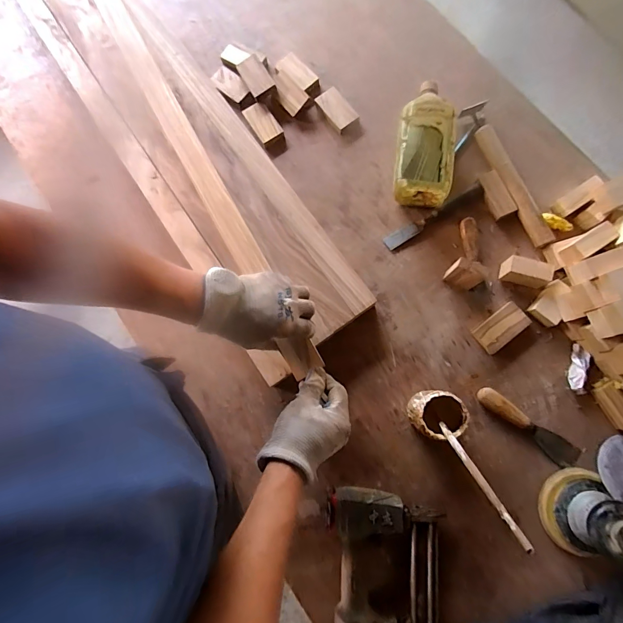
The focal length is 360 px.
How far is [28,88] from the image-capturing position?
0.723 m

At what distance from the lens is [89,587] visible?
0.182 meters

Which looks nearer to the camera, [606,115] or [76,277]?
[76,277]

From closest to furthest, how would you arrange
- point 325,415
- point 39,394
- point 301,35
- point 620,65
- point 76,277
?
1. point 39,394
2. point 76,277
3. point 325,415
4. point 301,35
5. point 620,65

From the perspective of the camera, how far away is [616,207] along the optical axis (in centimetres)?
54.6

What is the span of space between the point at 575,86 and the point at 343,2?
4.669 ft

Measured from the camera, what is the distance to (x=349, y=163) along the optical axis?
2.164 ft

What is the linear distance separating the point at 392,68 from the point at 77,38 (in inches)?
24.32

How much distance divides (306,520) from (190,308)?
0.381 metres

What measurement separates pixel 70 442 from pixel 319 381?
0.991 ft

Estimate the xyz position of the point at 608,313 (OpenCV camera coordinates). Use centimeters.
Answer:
(40.6, 0.3, 48.7)

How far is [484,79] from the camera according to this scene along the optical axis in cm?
65.7

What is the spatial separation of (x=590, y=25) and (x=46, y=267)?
2.067m

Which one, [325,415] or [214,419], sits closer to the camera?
[325,415]

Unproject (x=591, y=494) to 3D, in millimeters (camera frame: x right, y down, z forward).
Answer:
(394, 258, 502)

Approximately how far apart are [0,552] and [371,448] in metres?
0.482

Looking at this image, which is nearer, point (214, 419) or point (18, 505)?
point (18, 505)

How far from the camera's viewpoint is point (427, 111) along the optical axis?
57.2 cm

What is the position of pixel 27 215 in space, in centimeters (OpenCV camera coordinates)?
(-24.2, -8.2, 30.5)

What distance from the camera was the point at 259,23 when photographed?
725 mm

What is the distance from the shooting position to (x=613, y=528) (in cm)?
44.5

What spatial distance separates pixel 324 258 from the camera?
0.585 meters

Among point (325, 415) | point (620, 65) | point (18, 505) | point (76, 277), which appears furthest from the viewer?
point (620, 65)
